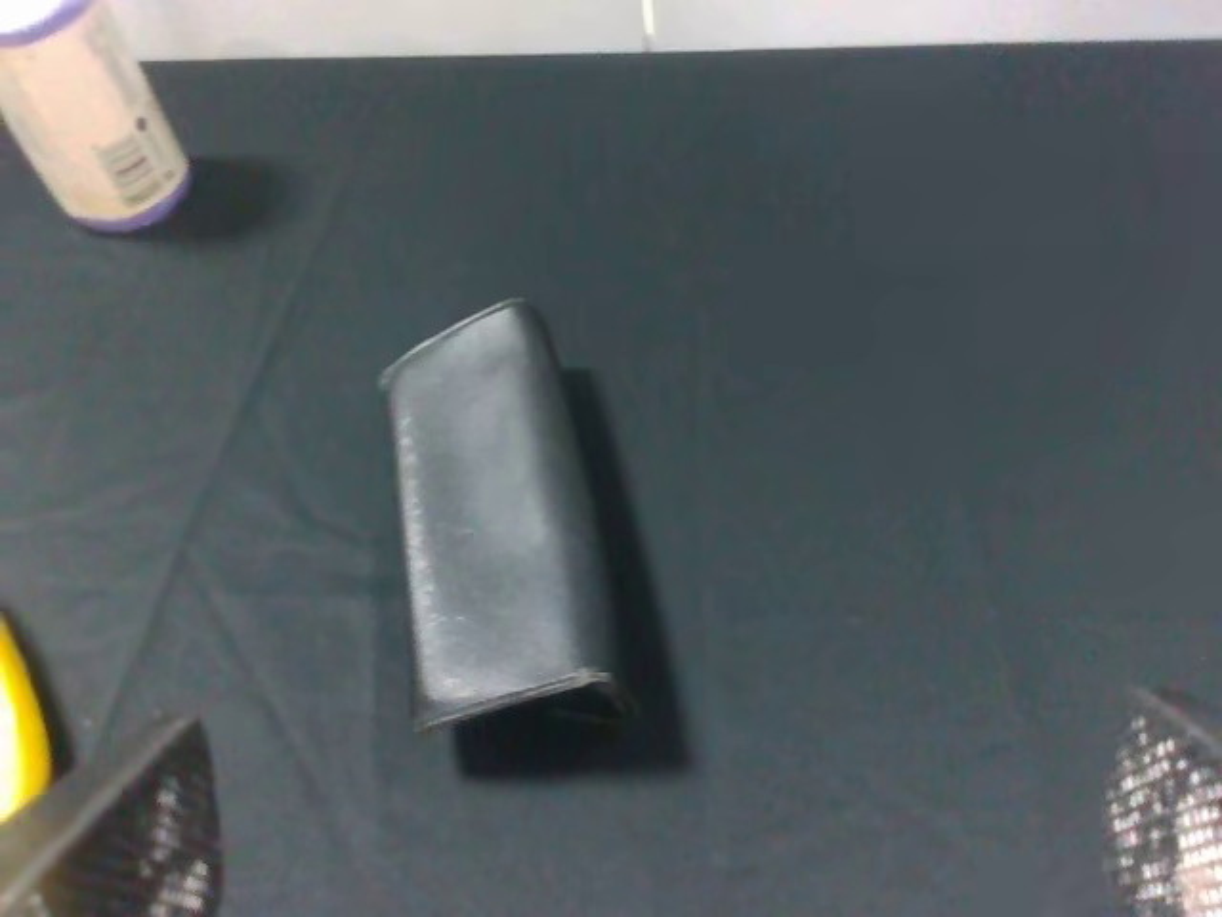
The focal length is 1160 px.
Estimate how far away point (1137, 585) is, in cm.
40.0
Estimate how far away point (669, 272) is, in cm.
52.4
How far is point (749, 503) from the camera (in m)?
0.436
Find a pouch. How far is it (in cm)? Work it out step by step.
Pixel: (501, 518)
Opposite edges: (401, 524), (592, 503)
Span in pixels = sqrt((592 - 401)^2 + (524 - 503)^2) = 192 px
Actual span: about 7.0 cm
Distance = focal length * actual span / span in pixels = 1160 * 7.0 / 192 = 42.3 cm
